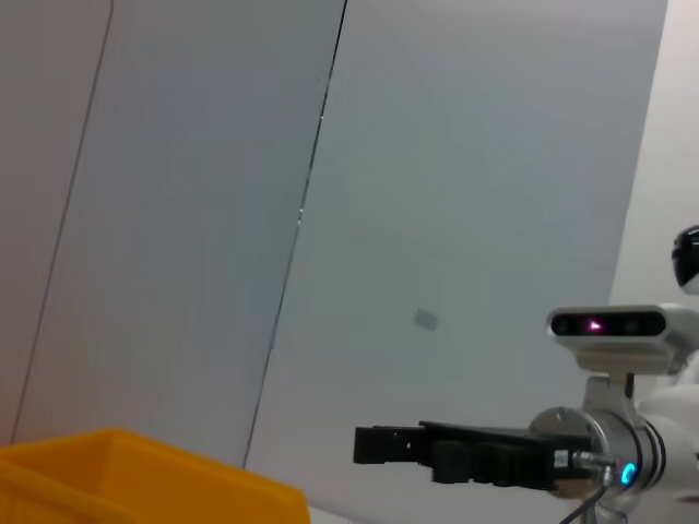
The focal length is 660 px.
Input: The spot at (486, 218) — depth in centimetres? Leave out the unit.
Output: 81.2
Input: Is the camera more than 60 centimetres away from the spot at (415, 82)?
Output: yes
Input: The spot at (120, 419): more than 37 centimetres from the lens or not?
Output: yes
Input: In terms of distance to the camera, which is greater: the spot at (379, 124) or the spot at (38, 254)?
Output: spot at (379, 124)
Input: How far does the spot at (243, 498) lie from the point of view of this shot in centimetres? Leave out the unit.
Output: 51.3
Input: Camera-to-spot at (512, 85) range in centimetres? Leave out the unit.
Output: 81.5
